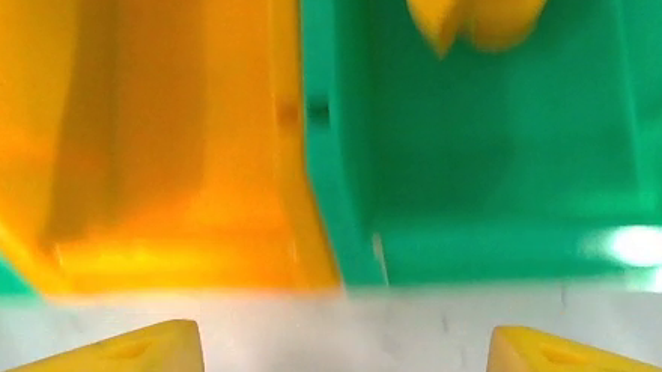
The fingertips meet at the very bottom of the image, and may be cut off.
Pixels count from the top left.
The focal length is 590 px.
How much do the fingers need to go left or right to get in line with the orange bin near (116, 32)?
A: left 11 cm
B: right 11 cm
A
